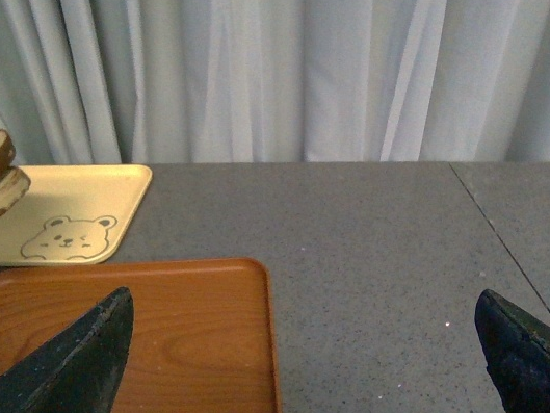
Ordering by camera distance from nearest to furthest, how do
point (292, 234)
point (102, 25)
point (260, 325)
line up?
1. point (260, 325)
2. point (292, 234)
3. point (102, 25)

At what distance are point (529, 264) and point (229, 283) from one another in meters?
0.342

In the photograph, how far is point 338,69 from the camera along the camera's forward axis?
572 millimetres

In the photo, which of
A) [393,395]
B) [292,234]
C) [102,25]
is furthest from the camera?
[102,25]

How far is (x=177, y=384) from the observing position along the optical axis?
345 millimetres

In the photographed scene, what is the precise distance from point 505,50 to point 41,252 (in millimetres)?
662

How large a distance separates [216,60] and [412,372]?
45.5cm

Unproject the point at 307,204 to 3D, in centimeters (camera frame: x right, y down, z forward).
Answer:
(4.4, -0.3, 57.5)

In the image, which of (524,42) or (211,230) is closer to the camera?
(211,230)

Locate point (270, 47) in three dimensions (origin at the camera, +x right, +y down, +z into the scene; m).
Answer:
(-0.006, -0.228, 0.594)

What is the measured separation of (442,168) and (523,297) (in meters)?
0.278

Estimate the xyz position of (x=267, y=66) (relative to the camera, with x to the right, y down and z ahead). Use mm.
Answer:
(-11, -205, 605)

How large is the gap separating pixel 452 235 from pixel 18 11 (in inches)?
25.04

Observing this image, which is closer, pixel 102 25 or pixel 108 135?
pixel 102 25

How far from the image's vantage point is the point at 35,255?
48.9cm

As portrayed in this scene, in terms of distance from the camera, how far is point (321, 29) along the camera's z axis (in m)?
0.551

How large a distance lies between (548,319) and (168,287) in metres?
0.384

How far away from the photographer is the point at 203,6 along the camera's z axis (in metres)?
0.535

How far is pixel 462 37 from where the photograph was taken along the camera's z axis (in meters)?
0.555

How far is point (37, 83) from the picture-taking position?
0.596m

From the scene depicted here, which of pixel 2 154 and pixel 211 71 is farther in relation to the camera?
pixel 211 71

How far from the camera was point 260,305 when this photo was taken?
41.7 cm

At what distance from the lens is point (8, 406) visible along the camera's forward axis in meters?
0.062
